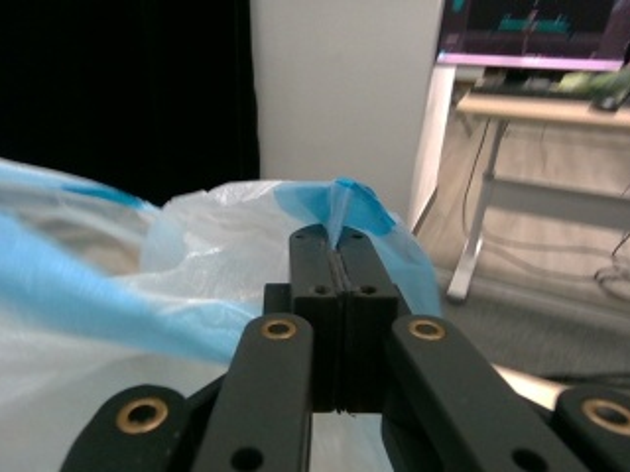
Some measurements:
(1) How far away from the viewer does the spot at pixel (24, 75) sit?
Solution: Roughly 114.1cm from the viewpoint.
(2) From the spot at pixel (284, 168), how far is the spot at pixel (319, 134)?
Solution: It's about 23.6cm.
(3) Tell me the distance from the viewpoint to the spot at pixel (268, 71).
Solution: Roughly 177.8cm.
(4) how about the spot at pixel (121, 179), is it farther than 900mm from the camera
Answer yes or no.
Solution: yes
